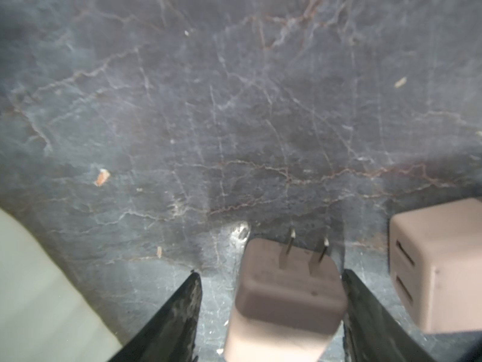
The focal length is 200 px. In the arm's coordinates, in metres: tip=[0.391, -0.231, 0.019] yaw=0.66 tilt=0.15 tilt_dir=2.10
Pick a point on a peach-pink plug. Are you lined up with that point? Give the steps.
Peach-pink plug: at (288, 289)
Spot straight below the gripper: (267, 291)
Offset right in the picture ≈ 0.008 m
Offset up in the picture ≈ 0.019 m
Picture right, in the arm's axes = (cos(yaw), sin(yaw)) = (cos(0.66), sin(0.66)) = (0.790, 0.613)
Picture up, in the arm's axes = (-sin(yaw), cos(yaw)) = (-0.613, 0.790)
Move = offset right × picture right + offset up × picture up = 0.008 × (0.790, 0.613) + 0.019 × (-0.613, 0.790) = (-0.005, 0.020) m
New position = tip + move = (0.391, -0.231) + (-0.005, 0.020) = (0.386, -0.211) m
Distance to move = √((-0.005)² + 0.020²) = 0.021 m
Lined up (within 0.02 m)? 0.021 ≥ 0.02, so no
